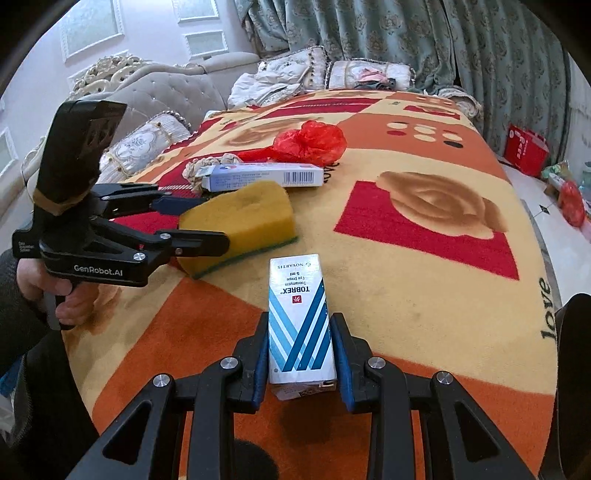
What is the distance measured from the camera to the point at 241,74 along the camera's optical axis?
1.43 m

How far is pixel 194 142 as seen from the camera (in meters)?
0.73

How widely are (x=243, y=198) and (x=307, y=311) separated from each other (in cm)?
11.8

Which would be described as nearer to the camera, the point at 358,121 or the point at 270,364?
the point at 270,364

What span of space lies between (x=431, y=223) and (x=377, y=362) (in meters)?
0.14

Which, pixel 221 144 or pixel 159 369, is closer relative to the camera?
pixel 159 369

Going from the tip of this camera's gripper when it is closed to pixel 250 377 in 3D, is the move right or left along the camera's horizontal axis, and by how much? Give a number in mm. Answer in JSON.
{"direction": "left", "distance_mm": 18}

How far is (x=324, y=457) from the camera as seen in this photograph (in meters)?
0.08

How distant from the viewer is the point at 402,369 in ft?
0.33

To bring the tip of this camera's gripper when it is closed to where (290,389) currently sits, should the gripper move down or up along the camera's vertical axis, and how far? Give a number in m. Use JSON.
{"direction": "down", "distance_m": 0.019}

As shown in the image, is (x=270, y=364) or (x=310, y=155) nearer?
(x=270, y=364)

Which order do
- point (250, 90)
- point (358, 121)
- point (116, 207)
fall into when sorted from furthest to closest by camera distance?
1. point (250, 90)
2. point (358, 121)
3. point (116, 207)

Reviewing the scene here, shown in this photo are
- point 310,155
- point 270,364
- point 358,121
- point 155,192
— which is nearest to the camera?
point 270,364

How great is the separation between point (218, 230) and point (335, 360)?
12.5cm

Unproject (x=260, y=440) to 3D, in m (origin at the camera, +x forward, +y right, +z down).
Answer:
(0.089, -0.019, 0.091)

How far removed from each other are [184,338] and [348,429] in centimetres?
12.0

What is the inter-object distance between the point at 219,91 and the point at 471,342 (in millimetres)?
1932

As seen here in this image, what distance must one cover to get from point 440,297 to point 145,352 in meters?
0.21

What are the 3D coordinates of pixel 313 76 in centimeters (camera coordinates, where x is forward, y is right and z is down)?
(136.3, 13.1, -147.3)

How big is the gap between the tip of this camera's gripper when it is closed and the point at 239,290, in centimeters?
5.4

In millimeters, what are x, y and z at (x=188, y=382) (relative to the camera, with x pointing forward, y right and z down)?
(69, -40, 44)

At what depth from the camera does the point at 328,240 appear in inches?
6.90

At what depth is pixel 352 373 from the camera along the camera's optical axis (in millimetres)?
72

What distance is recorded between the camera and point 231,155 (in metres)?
0.24

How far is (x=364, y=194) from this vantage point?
0.21 meters

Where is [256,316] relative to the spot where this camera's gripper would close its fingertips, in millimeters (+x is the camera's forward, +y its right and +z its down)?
(12, -27, -2)

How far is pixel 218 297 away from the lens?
0.16 metres
